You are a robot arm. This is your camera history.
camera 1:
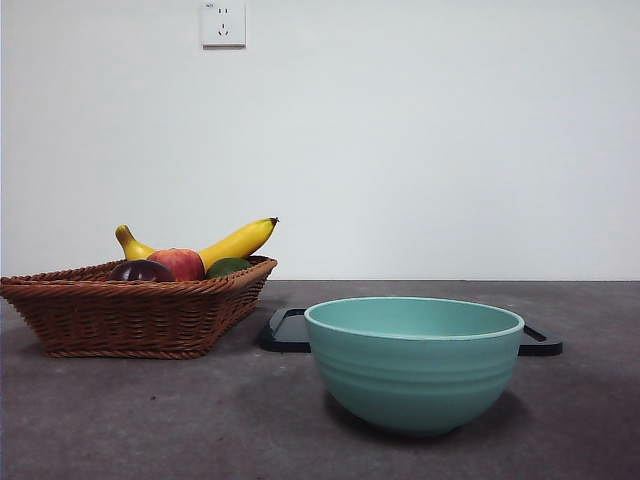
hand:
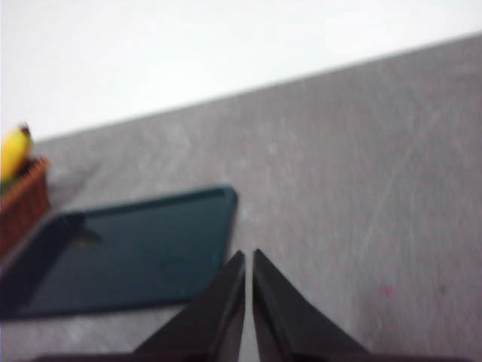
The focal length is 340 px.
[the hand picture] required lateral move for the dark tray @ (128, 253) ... Left
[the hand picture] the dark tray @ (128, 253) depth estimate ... 36 cm
